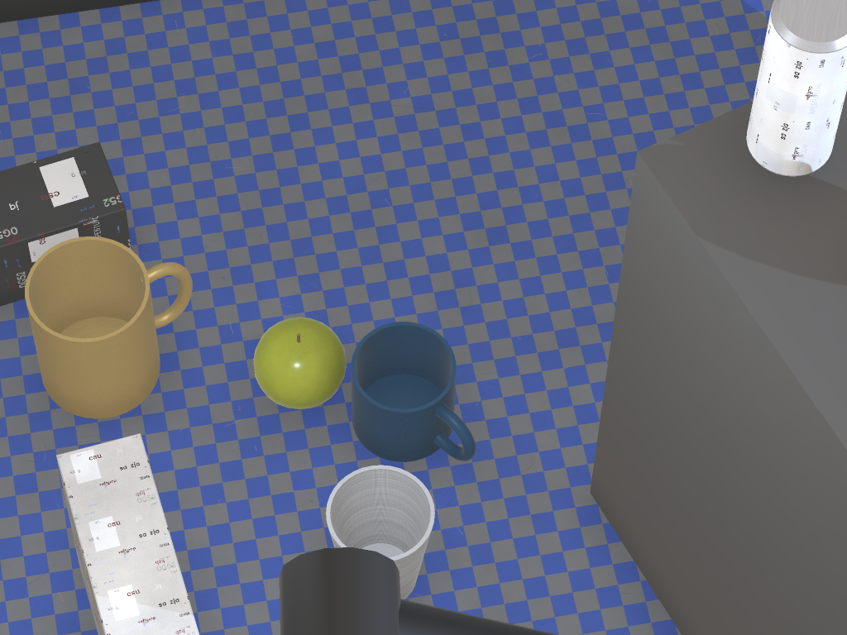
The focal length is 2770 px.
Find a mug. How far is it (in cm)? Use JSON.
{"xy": [96, 306], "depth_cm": 214.4}
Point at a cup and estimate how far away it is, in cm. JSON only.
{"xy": [384, 518], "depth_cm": 203.3}
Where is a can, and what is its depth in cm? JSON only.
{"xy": [800, 86], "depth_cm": 161.3}
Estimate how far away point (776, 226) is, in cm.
167.6
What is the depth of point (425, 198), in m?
2.225
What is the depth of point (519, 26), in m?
2.316
